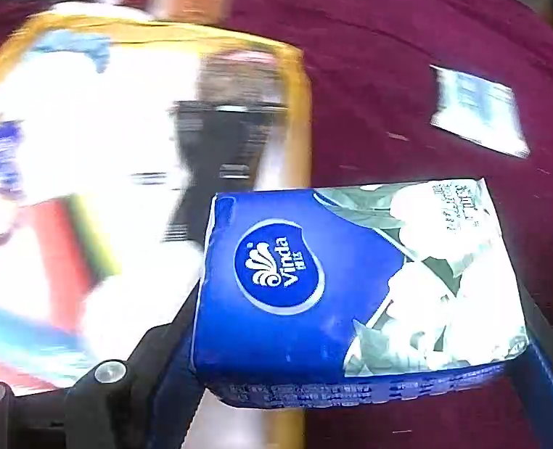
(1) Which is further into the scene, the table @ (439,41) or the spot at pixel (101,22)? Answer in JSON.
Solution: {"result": "table @ (439,41)"}
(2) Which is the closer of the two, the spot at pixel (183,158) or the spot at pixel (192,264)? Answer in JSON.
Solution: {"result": "spot at pixel (192,264)"}
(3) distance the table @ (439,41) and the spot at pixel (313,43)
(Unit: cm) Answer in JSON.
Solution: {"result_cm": 18.9}
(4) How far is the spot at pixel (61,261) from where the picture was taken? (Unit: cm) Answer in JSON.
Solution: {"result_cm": 20.5}
